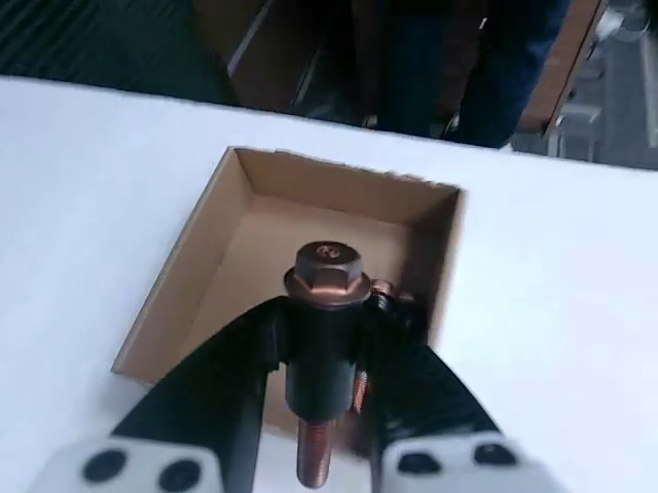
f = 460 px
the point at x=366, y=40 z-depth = 119 centimetres
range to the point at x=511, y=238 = 32 centimetres
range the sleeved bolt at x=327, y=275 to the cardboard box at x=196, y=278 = 20 centimetres
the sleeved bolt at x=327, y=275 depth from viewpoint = 12 centimetres
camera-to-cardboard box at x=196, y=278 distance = 30 centimetres
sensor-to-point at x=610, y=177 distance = 34 centimetres
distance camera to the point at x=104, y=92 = 43 centimetres
